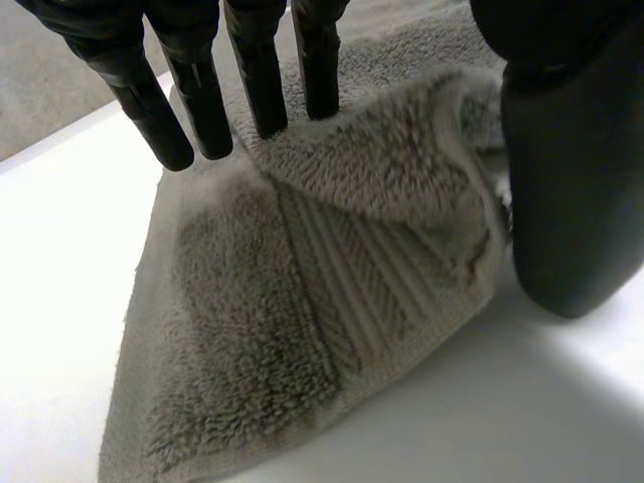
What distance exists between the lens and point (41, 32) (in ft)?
1.839

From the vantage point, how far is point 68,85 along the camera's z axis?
1.968 feet

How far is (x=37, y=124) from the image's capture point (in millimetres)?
608

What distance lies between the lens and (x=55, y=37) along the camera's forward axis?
56.9 centimetres

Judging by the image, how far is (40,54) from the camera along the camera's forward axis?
57.1 centimetres

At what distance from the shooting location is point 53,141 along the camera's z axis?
54.9 cm

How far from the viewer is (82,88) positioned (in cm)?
60.8
